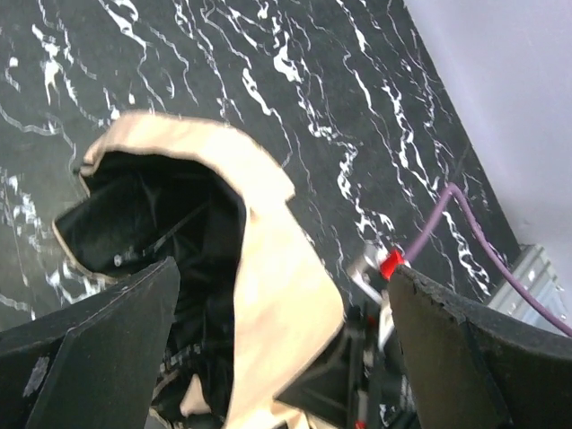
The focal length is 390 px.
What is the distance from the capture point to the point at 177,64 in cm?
37.2

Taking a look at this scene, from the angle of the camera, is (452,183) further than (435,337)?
Yes

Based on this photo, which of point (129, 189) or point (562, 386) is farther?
point (129, 189)

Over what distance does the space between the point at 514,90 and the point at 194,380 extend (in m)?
0.531

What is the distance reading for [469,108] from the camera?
0.573 metres

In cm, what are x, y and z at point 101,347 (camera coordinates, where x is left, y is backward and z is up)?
(4.1, -8.7, -3.0)

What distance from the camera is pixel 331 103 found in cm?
45.8

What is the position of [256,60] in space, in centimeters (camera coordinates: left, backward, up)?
(3.1, -41.5, 16.4)

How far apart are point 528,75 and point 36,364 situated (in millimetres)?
599

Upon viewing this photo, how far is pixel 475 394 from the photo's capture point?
0.077m

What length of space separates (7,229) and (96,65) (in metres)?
0.156

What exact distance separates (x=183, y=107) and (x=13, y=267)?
0.197 m

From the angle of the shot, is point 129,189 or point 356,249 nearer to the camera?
point 129,189

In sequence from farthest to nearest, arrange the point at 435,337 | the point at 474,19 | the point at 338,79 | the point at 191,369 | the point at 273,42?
the point at 474,19
the point at 338,79
the point at 273,42
the point at 191,369
the point at 435,337

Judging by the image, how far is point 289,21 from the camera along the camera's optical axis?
44.2 cm

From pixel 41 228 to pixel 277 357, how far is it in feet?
0.698

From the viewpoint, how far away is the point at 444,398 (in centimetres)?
9.2

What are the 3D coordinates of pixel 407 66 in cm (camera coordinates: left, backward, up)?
(-16.5, -52.8, 20.1)

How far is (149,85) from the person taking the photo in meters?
0.358

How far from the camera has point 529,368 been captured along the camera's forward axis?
0.197ft

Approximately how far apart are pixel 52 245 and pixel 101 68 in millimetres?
158

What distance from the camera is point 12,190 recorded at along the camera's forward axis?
0.298 meters

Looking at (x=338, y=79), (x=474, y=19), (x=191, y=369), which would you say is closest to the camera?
(x=191, y=369)
